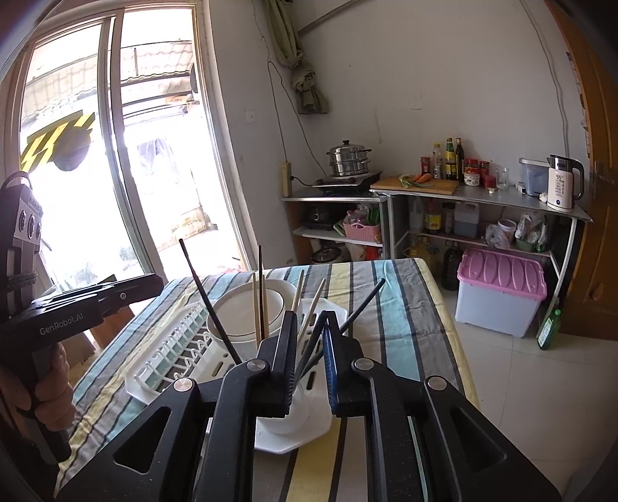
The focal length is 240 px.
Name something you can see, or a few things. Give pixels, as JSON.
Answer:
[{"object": "kettle", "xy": [560, 185]}]

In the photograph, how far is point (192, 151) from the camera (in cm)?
271.9

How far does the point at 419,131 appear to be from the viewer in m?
1.229

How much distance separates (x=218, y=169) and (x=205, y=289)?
1029 mm

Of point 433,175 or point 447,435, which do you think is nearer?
point 447,435

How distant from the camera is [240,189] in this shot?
138.5 centimetres

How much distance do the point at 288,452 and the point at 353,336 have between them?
0.212 meters

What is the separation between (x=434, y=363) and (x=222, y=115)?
1514 mm

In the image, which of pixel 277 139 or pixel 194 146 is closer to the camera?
pixel 277 139

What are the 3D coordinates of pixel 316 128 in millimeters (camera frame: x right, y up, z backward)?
(70, 1021, -1667)

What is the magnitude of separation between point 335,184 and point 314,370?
1.178 metres

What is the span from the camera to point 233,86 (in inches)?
44.30

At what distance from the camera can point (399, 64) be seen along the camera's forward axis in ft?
3.491

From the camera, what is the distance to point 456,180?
114.5 cm

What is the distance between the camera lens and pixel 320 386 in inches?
11.10

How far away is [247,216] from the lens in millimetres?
1461

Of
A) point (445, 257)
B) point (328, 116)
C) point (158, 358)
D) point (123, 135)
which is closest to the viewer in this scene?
point (158, 358)

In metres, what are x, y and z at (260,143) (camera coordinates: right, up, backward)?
(-0.297, 0.740, -1.371)
